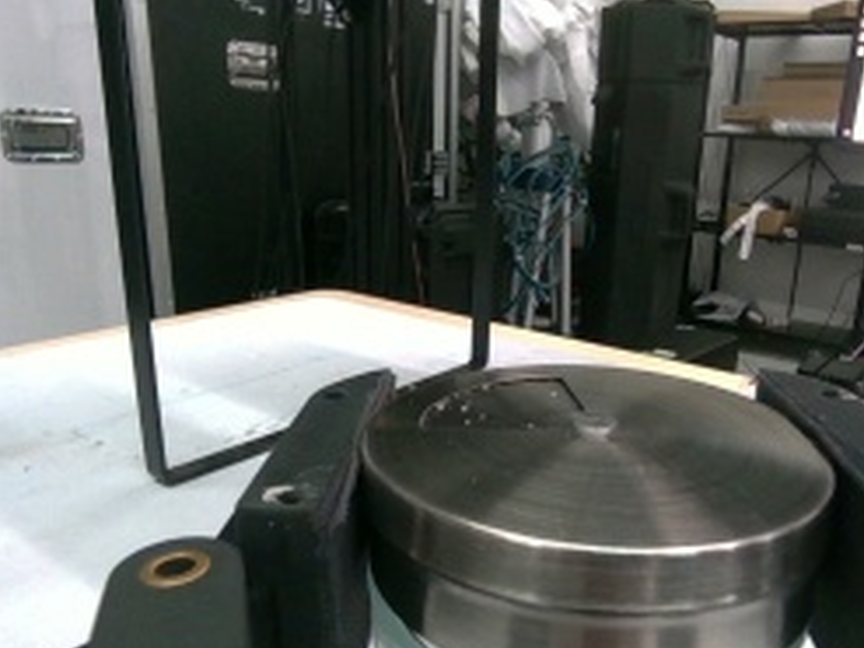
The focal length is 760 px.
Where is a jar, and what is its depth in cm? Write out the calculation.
Location: (592, 502)
Endpoints: (376, 586), (809, 586)
Size in pixels = 809 − 376 = 433 px
Real size ≈ 4.4 cm
Distance = focal length × real size / size in pixels = 760 × 4.4 / 433 = 7.7 cm
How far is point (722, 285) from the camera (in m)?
3.22
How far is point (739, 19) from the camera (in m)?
2.71
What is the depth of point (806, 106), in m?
2.70
